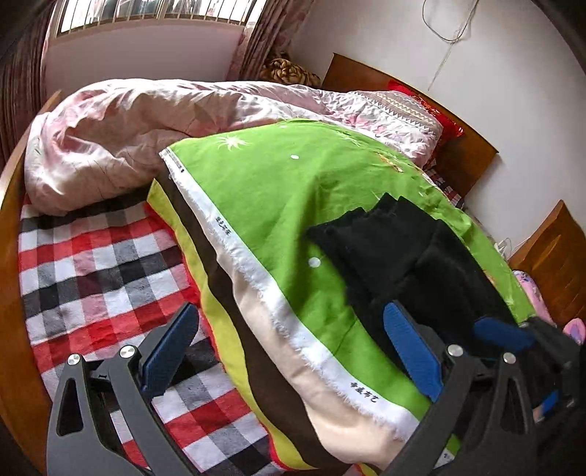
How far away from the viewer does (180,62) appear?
1134mm

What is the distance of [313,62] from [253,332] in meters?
2.24

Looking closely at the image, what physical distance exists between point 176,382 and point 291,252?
22.0cm

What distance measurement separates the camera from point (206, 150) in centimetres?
28.6

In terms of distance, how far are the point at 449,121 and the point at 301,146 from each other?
1.42m

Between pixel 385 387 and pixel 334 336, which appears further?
pixel 334 336

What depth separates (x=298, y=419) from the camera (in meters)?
0.14

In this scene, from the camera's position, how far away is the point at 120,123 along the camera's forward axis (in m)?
0.32

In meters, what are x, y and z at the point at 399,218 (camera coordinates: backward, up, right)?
(-0.219, 0.024, 0.113)

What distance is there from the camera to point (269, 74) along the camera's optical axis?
4.631 feet

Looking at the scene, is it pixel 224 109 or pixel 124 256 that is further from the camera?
pixel 224 109

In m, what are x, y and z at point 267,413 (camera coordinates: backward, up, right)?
(-0.152, -0.148, -0.021)

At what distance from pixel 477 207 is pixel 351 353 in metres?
1.66

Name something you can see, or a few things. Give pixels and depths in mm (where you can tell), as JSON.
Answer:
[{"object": "green cloth", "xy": [278, 205], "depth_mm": 224}, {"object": "pink quilt", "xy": [121, 132], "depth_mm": 330}, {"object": "red checked blanket", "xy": [95, 271]}, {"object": "black pants", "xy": [410, 264], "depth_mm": 174}]

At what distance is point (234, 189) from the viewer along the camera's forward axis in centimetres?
23.7

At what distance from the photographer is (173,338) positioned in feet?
0.26

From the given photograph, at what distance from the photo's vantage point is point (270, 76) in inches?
55.77

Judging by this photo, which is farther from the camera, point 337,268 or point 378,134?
point 378,134
